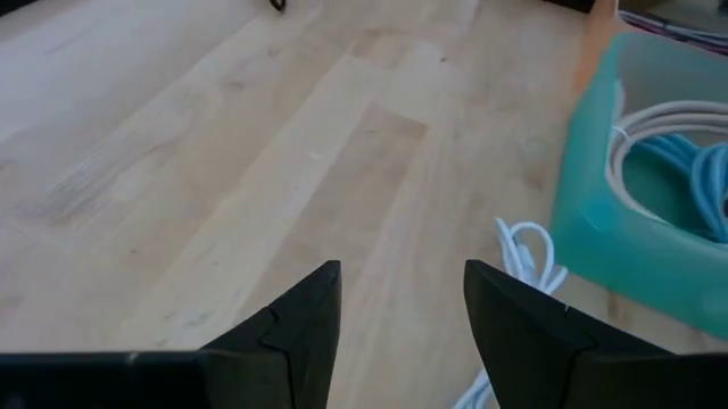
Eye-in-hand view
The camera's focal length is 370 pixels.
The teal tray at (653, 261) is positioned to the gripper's right.
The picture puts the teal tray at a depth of nineteen centimetres.
